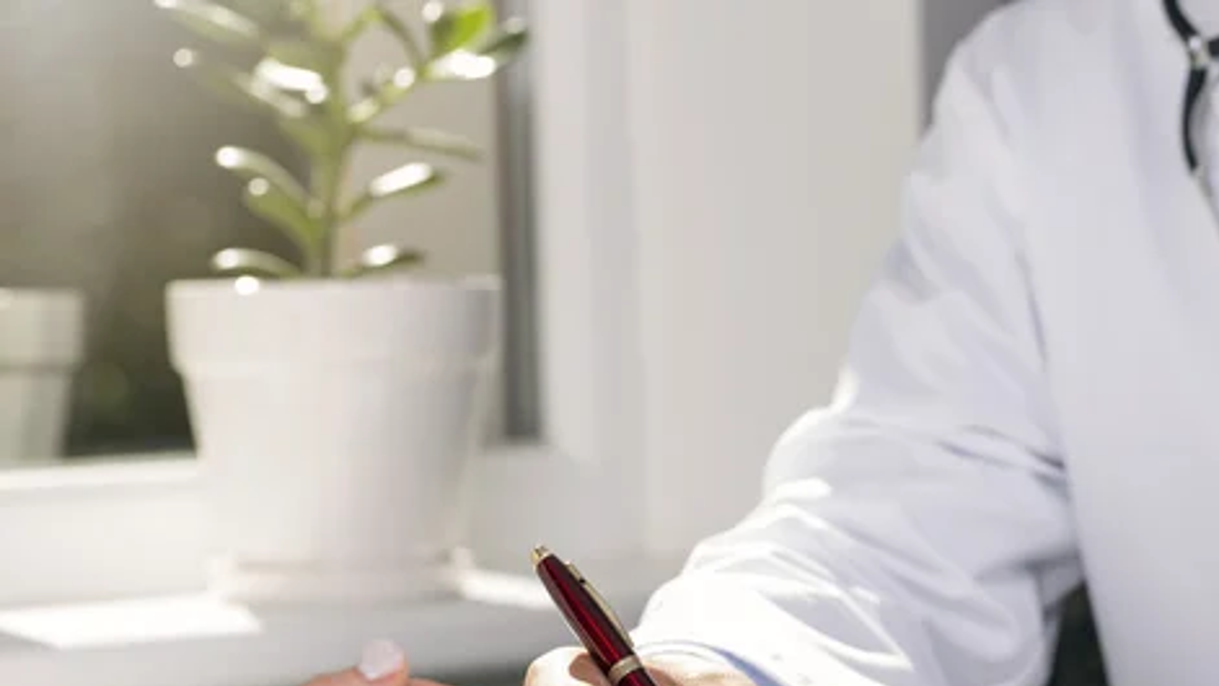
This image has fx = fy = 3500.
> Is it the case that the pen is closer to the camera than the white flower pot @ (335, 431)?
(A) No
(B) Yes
(B) Yes
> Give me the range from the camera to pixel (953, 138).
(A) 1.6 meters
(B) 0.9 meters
(A) 1.6 meters
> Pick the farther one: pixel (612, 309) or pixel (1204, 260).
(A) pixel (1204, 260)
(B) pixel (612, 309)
(B) pixel (612, 309)
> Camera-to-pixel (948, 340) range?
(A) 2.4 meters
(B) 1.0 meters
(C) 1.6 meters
(C) 1.6 meters
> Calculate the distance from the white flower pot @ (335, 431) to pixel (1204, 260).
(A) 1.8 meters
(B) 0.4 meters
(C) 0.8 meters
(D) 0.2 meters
(B) 0.4 meters
